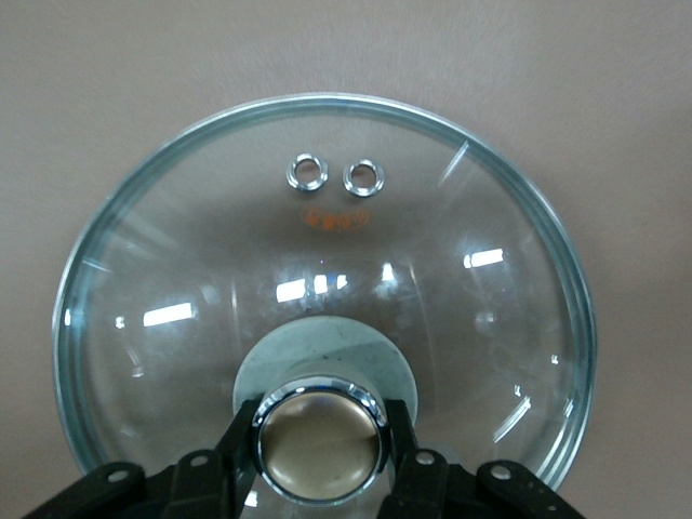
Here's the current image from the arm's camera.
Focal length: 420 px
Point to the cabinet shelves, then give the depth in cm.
I don't see any cabinet shelves in this image.
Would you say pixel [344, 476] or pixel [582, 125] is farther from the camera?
Looking at pixel [344, 476] and pixel [582, 125], the one further back is pixel [582, 125].
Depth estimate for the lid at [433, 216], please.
The z-distance from the camera to the lid at [433, 216] is 17.9 cm.
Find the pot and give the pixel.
This image doesn't seem to have a pot in it.
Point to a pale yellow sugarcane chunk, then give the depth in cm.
No pale yellow sugarcane chunk in view, so I can't say.
